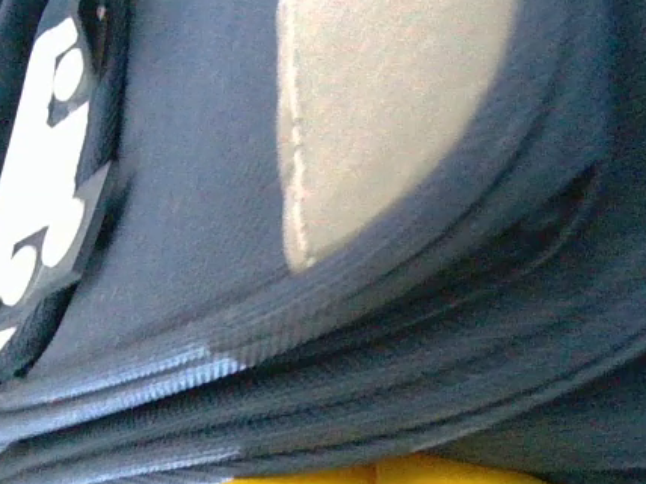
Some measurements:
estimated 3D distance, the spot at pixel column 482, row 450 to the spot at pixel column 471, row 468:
0.5 centimeters.
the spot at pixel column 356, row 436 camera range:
6.9 centimeters.
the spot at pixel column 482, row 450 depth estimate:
7.0 centimeters.
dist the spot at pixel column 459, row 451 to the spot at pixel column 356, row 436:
1.3 centimeters.
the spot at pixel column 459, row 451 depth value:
7.1 centimeters.
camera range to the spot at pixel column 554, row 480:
7.1 centimeters.
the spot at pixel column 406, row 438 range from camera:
6.8 centimeters.
